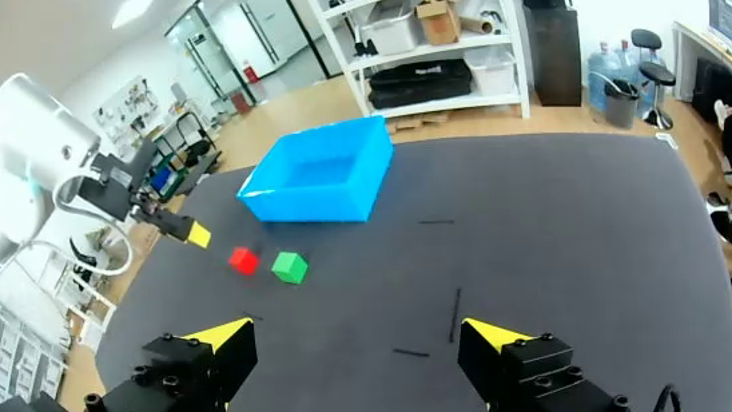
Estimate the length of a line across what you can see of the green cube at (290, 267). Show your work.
Real size ~ 4.5 cm
Opposite edges: (275, 260), (305, 275)
Apparent size = sqrt((305 - 275)**2 + (275 - 260)**2) = 34 px
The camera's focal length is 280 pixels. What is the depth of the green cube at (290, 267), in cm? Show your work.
Distance = focal length * real size / apparent size = 280 * 4.5 / 34 = 37.1 cm
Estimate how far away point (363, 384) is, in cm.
24.6
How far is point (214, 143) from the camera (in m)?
3.444
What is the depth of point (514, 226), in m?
0.296
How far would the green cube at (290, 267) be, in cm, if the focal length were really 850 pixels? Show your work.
Distance = focal length * real size / apparent size = 850 * 4.5 / 34 = 112.5 cm
